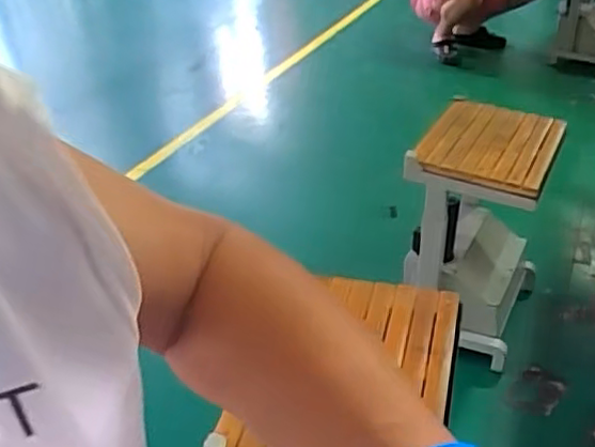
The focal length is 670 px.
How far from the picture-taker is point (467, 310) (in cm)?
158.4

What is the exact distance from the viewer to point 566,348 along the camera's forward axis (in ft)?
5.339

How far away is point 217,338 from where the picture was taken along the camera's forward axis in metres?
0.386

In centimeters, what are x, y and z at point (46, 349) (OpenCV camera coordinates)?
(-10.6, 5.7, 33.3)

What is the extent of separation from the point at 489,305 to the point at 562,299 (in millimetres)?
359

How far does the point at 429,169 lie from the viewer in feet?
4.617

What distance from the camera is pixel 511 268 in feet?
5.385

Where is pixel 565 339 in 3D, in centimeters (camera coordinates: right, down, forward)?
(70.4, 30.2, 166.3)

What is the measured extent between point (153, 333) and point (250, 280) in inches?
2.87

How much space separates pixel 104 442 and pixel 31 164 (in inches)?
6.16

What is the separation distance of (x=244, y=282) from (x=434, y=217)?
1.189m

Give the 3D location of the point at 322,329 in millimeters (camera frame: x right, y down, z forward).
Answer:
(14, 55, 352)

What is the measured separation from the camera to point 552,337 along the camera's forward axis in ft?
5.505

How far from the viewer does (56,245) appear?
0.318m

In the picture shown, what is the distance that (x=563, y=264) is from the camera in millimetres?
2035

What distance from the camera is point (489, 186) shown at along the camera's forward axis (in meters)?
1.372
